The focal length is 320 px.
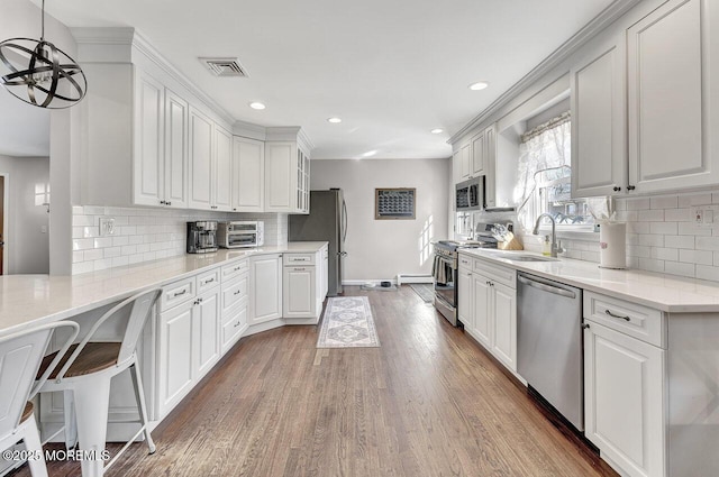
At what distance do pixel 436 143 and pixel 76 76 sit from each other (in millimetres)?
4134

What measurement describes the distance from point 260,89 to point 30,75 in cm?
169

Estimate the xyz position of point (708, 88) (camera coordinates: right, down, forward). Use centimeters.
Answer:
(149, -64, 138)

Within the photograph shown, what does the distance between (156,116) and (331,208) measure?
10.1ft

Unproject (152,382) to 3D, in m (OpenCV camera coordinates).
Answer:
(-1.16, 0.80, 1.80)

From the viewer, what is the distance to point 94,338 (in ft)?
5.62

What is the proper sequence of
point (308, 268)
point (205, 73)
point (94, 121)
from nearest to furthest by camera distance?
point (94, 121)
point (205, 73)
point (308, 268)

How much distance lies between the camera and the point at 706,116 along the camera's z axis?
54.6 inches

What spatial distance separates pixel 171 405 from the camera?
6.42 ft

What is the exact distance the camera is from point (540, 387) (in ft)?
6.77

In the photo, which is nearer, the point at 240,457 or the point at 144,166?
the point at 240,457

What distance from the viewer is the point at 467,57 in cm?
236

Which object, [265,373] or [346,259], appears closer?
[265,373]

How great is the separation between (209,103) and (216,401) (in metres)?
2.64

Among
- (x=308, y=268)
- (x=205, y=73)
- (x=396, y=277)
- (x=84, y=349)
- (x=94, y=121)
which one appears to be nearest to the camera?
(x=84, y=349)

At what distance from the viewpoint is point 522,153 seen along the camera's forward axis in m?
3.32

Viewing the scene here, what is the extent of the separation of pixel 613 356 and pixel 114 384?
2561mm

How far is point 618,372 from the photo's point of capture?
1458 millimetres

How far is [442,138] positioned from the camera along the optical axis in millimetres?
4641

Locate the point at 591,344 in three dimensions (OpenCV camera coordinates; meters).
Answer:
(1.17, 0.53, 1.63)

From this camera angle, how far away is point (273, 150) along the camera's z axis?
4062 mm

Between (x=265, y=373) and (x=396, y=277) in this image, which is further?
(x=396, y=277)

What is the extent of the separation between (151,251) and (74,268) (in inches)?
29.4
